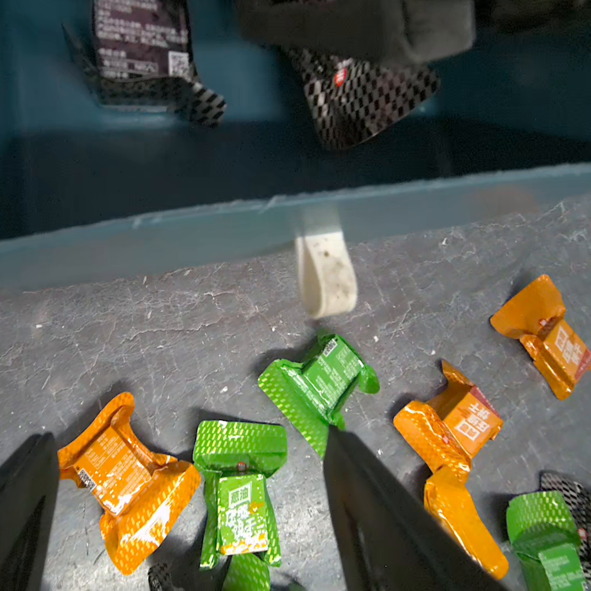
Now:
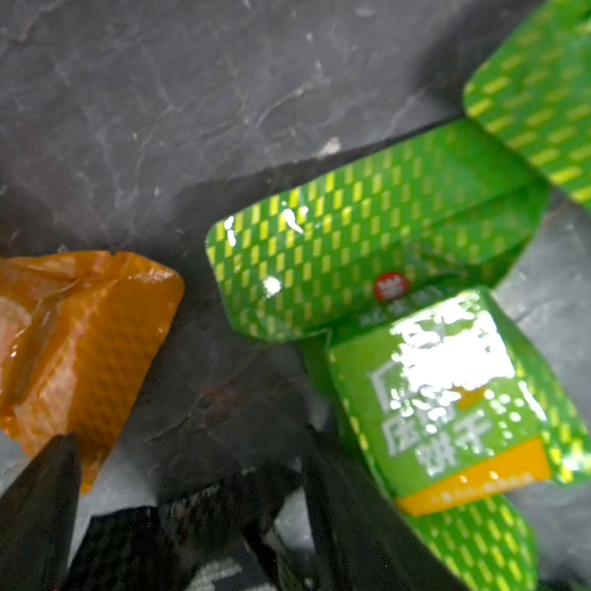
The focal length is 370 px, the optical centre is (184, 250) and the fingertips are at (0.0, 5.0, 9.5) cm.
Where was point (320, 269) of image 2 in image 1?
[223, 452]
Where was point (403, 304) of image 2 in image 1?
[243, 473]
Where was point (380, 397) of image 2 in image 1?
[229, 501]
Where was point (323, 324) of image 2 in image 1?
[220, 469]
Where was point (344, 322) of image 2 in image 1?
[226, 472]
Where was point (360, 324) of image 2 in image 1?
[230, 474]
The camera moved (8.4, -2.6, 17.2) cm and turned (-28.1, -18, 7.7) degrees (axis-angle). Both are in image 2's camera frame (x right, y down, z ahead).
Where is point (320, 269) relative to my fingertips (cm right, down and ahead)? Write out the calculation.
Same point in image 1: (223, 452)
Lens distortion: small, but non-square pixels can throw off triangulation
Depth by eye ≈ 8.1 cm
Right of the camera = (x - centre x) · depth / focal length = (320 - 184) · 8.1 / 370 = 3.0 cm
Down from the camera = (y - centre y) · depth / focal length = (269 - 250) · 8.1 / 370 = 0.4 cm
Offset = (right, down, depth) - fingertips = (3.0, 0.4, 8.1) - (0.0, 5.0, 9.5) = (3.0, -4.6, -1.4) cm
Between the fingers? no
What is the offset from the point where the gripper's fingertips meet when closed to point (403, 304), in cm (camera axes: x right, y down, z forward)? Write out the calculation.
Same point in image 1: (243, 473)
Lens distortion: small, but non-square pixels can throw off triangulation
Depth by eye ≈ 7.6 cm
Right of the camera = (x - centre x) · depth / focal length = (403 - 184) · 7.6 / 370 = 4.5 cm
Down from the camera = (y - centre y) · depth / focal length = (304 - 250) · 7.6 / 370 = 1.1 cm
Offset = (right, down, depth) - fingertips = (4.5, 1.1, 7.6) - (0.0, 5.0, 9.5) = (4.5, -3.9, -1.9) cm
Between the fingers? no
